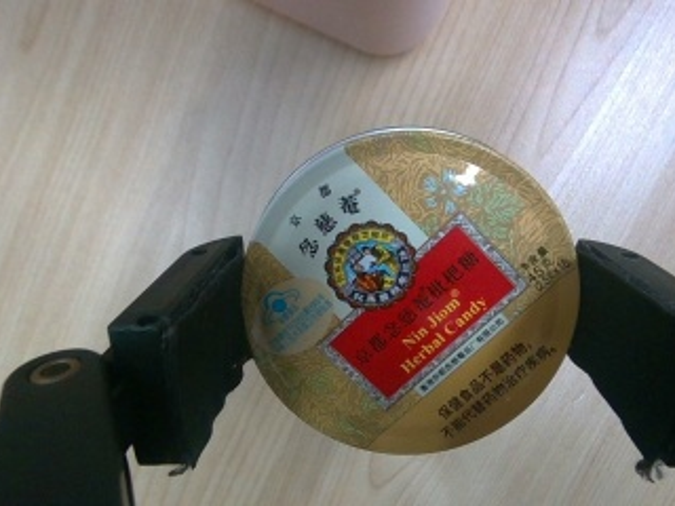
The camera's distance to the round tin comes out to 86 millimeters.
The real-world width of the round tin is close to 65 millimeters.
